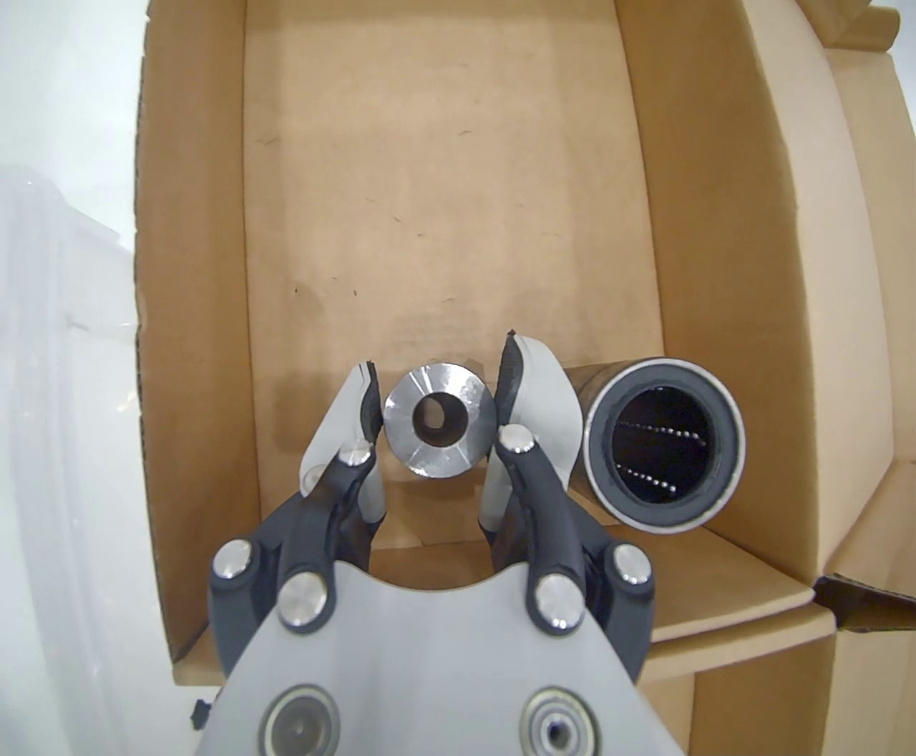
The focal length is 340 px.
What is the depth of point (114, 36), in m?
0.16
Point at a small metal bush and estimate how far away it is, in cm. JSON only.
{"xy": [408, 429], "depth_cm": 11.0}
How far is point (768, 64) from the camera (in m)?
0.11
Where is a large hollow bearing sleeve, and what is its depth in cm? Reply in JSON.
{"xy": [664, 455], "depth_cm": 11.5}
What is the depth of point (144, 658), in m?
0.16
